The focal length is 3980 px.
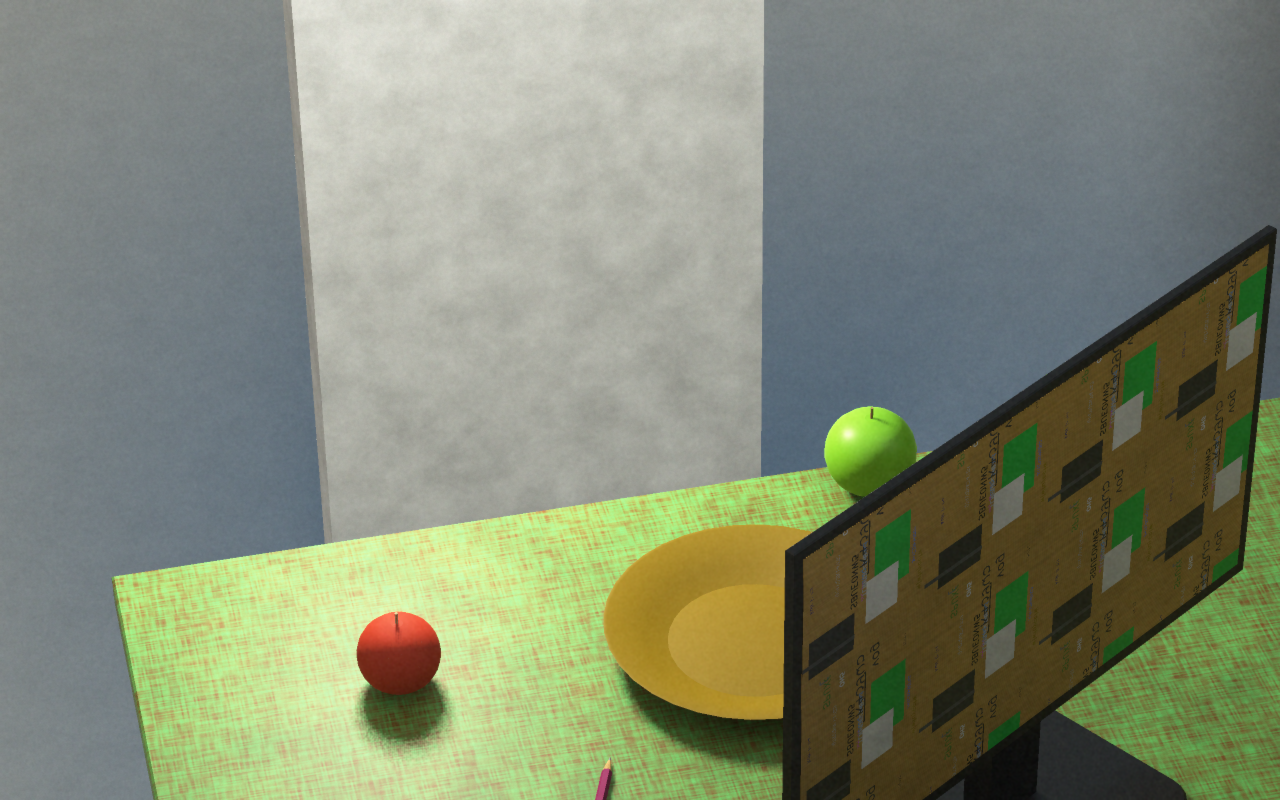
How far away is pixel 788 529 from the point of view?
10.505ft

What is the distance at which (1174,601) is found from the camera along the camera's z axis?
2983mm

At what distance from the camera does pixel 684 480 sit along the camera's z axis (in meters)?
4.468

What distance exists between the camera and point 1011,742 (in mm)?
2890

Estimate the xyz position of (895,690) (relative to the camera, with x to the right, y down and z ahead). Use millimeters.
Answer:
(175, 199, 2734)

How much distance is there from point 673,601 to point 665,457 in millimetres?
1286

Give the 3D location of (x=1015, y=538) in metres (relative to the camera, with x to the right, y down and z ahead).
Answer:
(0.261, 0.096, 2.767)

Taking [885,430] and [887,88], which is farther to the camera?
[887,88]

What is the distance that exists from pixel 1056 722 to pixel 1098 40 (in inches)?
106.16

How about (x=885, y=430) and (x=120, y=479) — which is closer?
(x=885, y=430)

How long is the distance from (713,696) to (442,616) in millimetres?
239

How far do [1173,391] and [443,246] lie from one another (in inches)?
58.69

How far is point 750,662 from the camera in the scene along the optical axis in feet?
10.182

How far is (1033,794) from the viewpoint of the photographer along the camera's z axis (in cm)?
297.0

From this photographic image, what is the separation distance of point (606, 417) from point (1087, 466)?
64.15 inches

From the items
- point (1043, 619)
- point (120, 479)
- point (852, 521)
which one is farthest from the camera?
point (120, 479)

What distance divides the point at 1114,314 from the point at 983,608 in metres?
2.342

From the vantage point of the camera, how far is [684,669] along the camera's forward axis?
3098 millimetres

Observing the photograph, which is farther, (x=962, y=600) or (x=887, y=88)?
(x=887, y=88)

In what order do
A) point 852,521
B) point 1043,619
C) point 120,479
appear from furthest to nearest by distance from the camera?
point 120,479, point 1043,619, point 852,521

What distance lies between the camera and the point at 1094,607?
2.895 m

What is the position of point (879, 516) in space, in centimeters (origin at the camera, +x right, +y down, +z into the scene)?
(15.8, 7.7, 262.2)

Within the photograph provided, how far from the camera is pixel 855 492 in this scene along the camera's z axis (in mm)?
3254
